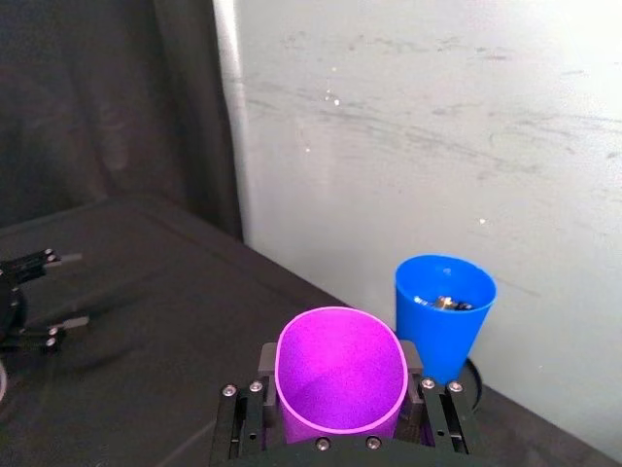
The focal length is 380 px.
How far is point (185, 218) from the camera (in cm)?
70.9
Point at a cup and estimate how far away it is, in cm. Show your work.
Pixel: (443, 335)
Edge pixels: (396, 295), (477, 333)
Span in the image = sqrt((477 - 396)^2 + (333 - 295)^2) = 89 px
Physical span ≈ 5.3 cm
Distance from the camera = focal length * physical span / span in the image = 380 * 5.3 / 89 = 22.6 cm
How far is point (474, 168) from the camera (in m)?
0.58
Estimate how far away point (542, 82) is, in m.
0.48
